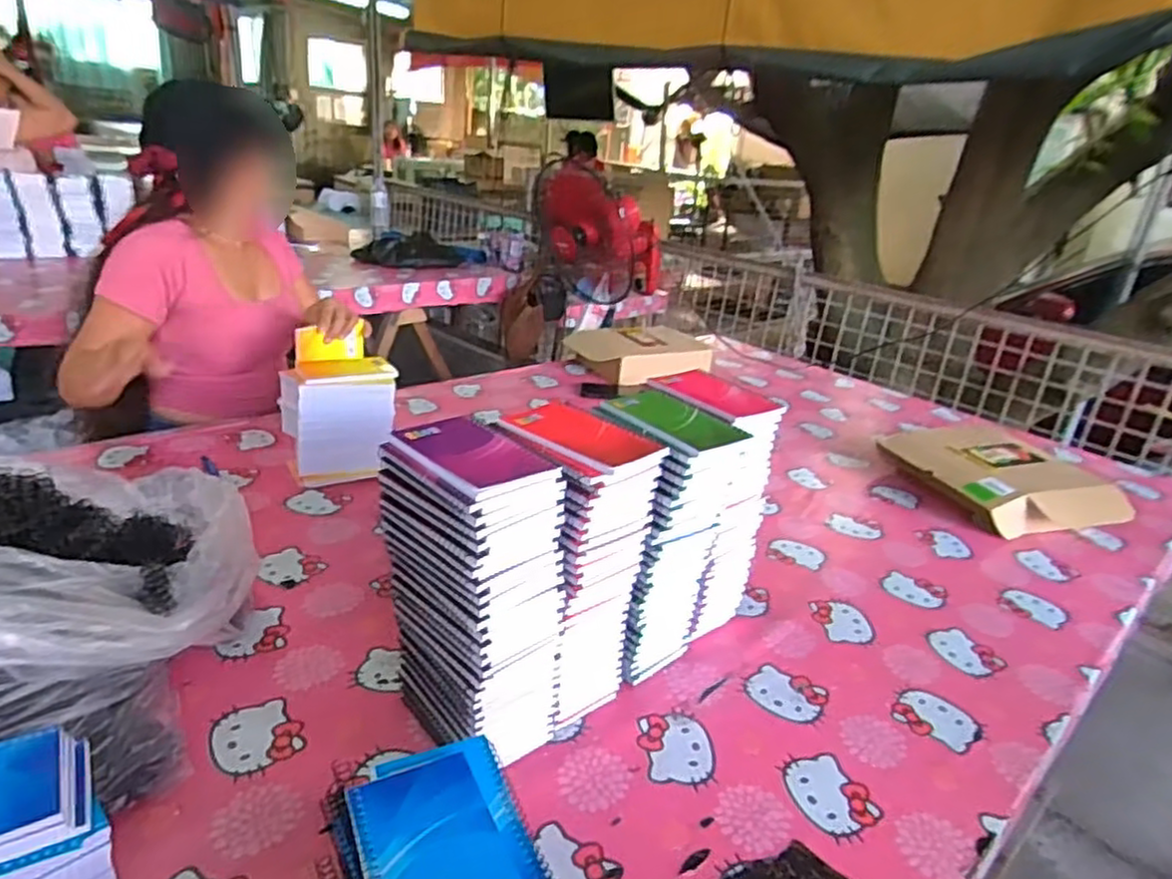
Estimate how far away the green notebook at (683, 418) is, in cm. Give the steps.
Endpoints: (596, 409), (752, 438)
Physical size ≈ 15.3 cm
Size in the image = √((752 − 596)² + (438 − 409)²) = 159 px
Focal length ≈ 720 px
Depth = focal length × physical size ÷ size in the image = 720 × 15.3 ÷ 159 = 69.3 cm
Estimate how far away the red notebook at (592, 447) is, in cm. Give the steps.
Endpoints: (496, 422), (666, 454)
Physical size ≈ 15.1 cm
Size in the image = √((666 − 496)² + (454 − 422)²) = 173 px
Depth = focal length × physical size ÷ size in the image = 720 × 15.1 ÷ 173 = 62.8 cm
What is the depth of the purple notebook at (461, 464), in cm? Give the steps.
Endpoints: (382, 448), (561, 475)
Physical size ≈ 14.6 cm
Size in the image = √((561 − 382)² + (475 − 448)²) = 181 px
Depth = focal length × physical size ÷ size in the image = 720 × 14.6 ÷ 181 = 58.1 cm
